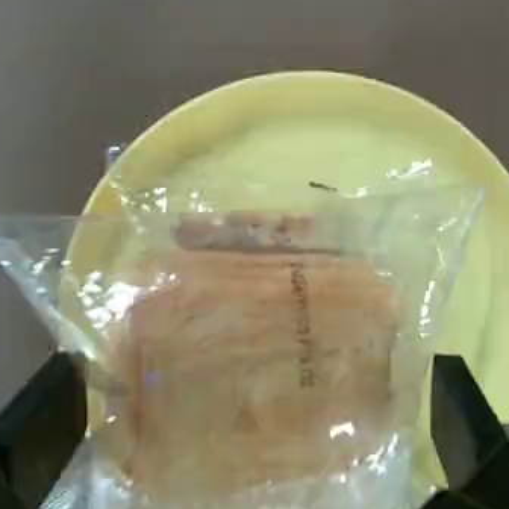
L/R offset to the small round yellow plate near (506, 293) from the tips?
right by 91 millimetres
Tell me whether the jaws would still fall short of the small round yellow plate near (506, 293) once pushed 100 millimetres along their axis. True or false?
false
